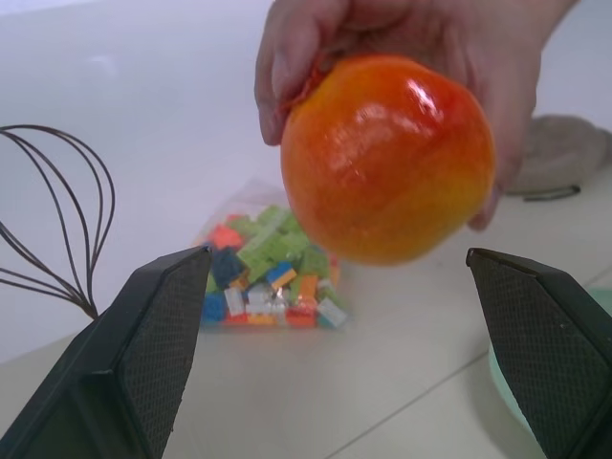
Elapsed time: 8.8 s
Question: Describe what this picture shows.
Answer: A hand holds a shiny red-orange fruit near two dark gripper fingers, with a clear bag of colourful blocks, a wire whisk and other items on a pale surface behind it.

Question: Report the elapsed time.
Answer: 8.8 s

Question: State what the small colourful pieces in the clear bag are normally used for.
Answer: Building things in play

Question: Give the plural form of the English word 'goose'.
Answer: Geese

Question: Is the camera more than 9 in away from the fruit located at <387, 159>? Yes or no?
Answer: No.

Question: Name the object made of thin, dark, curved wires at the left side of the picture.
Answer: A whisk

